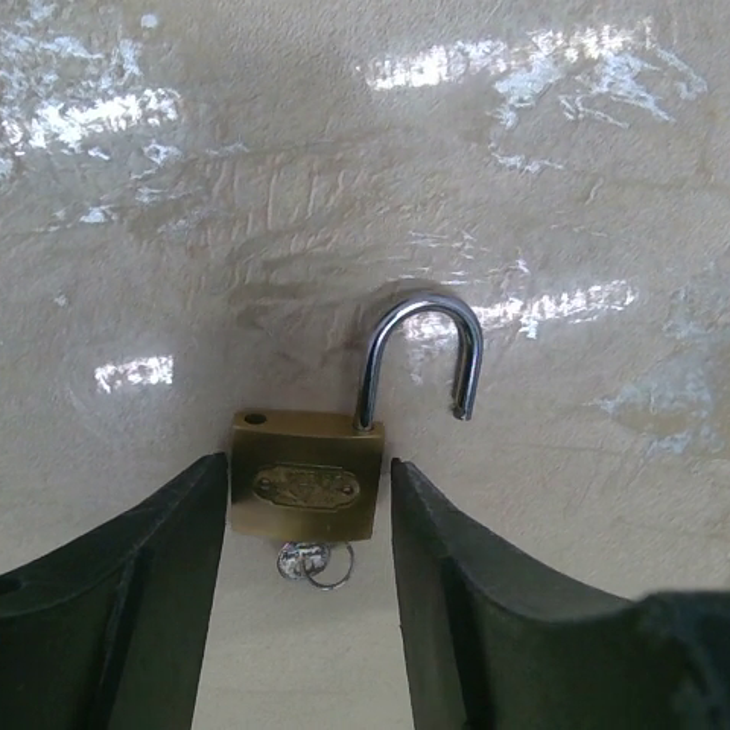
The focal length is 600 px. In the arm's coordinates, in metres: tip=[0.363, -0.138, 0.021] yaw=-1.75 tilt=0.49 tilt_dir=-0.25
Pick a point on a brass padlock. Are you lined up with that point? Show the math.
Brass padlock: at (306, 479)
Going straight down, the gripper lands at: (307, 467)
Error right in the image: about 0.000 m
Error up in the image: about 0.000 m
Image right, in the arm's axes = (cos(yaw), sin(yaw)) = (cos(-1.75), sin(-1.75)) = (-0.178, -0.984)
Image up, in the arm's axes = (-sin(yaw), cos(yaw)) = (0.984, -0.178)
Move = error right * image right + error up * image up = 0.000 * (-0.178, -0.984) + 0.000 * (0.984, -0.178) = (0.000, 0.000) m
Goal = tip + move = (0.363, -0.138) + (0.000, 0.000) = (0.363, -0.138) m
Length of the move = sqrt(0.000^2 + 0.000^2) = 0.000 m
Lined up (within 0.02 m)? 0.000 < 0.02, so yes
